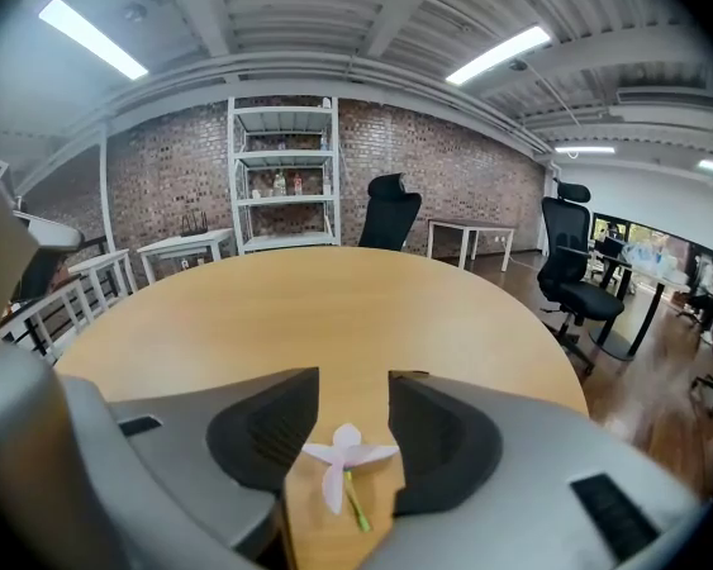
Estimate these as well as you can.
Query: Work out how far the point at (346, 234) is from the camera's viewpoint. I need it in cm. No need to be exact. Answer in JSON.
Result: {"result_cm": 250}
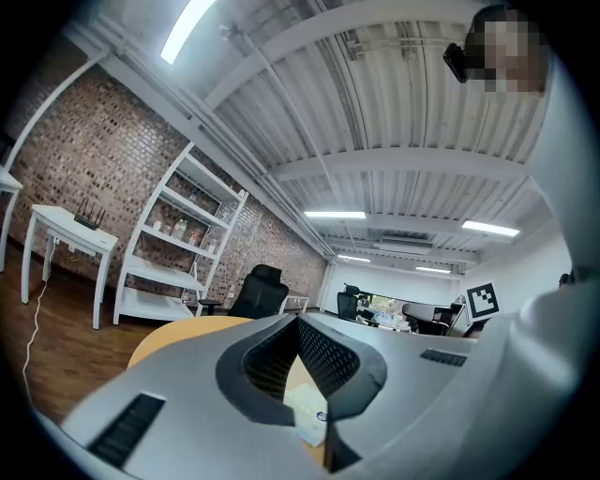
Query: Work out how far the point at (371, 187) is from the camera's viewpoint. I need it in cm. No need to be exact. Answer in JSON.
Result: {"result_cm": 231}
